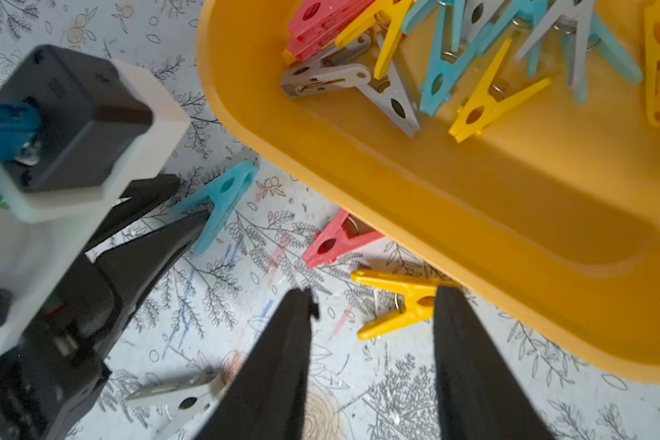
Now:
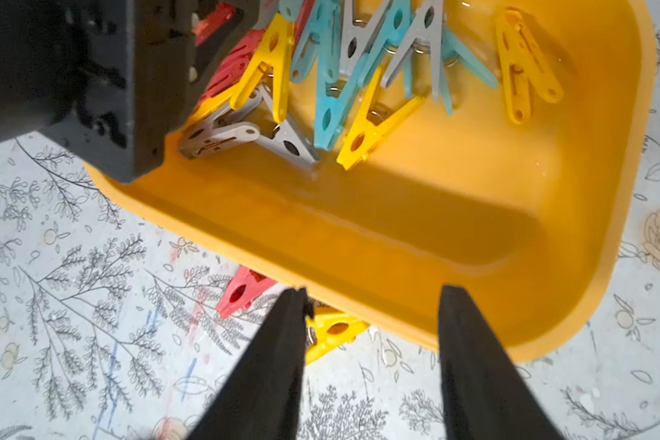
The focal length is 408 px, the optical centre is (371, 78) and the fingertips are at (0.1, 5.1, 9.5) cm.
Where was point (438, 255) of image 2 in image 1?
[542, 246]
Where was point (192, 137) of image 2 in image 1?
[295, 73]
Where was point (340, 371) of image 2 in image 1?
[421, 343]
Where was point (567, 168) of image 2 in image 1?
out of view
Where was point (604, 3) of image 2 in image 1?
out of view
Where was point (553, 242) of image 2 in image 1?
out of view
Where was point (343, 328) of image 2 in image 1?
[431, 302]
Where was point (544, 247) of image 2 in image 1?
out of view
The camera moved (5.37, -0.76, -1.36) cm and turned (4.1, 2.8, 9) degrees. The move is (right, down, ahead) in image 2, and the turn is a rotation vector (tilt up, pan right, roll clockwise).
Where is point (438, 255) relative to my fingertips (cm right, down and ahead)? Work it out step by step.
Same point in image 1: (542, 246)
Lens distortion: small
With the camera's turn undone = (542, 246) rotated by (-4.1, -2.8, -9) degrees = (550, 249)
Disparity in x = 550 - 438 = 112 px
Pixels from centre = 550 - 371 = 179 px
Depth = (focal length * move right - pixels from centre * move ahead) / disparity = (408 * 5.37 - 179 * (-1.36)) / 112 = (2190.96 - (-243.44)) / 112 = 2434.4 / 112 = 21.7 cm
Right of the camera: about 3.6 cm
Down from the camera: about 8.8 cm
From the fingertips = (right, down, depth) - fingertips = (3.6, 8.8, 21.7) - (0.1, 5.1, 9.5) = (3.5, 3.7, 12.2) cm
Is that point where the fingertips would close? no
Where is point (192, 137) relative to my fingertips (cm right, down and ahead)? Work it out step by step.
Same point in image 1: (295, 73)
Lens distortion: small
With the camera's turn undone = (295, 73) rotated by (-4.1, -2.8, -9) degrees = (276, 116)
Disparity in x = 276 - 192 = 84 px
Pixels from centre = 276 - 371 = -95 px
Depth = (focal length * move right - pixels from centre * move ahead) / disparity = (408 * 5.37 - (-95) * (-1.36)) / 84 = (2190.96 - 129.2) / 84 = 2061.76 / 84 = 24.5 cm
Right of the camera: about -10.8 cm
Down from the camera: about 3.3 cm
From the fingertips = (right, down, depth) - fingertips = (-10.8, 3.3, 24.5) - (0.1, 5.1, 9.5) = (-10.9, -1.8, 15.0) cm
Is that point where the fingertips would close? no
